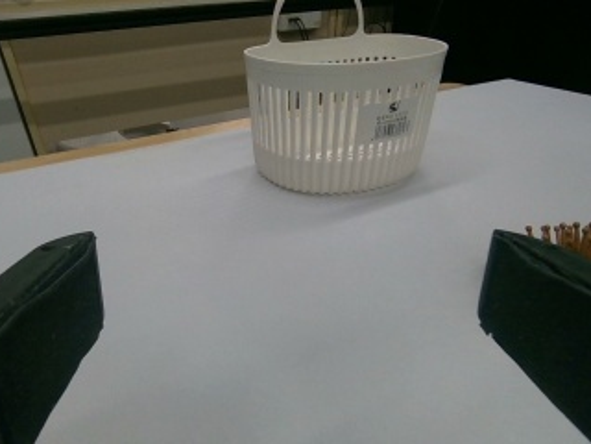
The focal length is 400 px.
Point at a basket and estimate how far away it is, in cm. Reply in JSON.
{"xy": [342, 91], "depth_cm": 27.0}
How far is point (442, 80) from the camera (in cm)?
142.3
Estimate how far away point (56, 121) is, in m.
1.339
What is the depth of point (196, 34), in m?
1.382
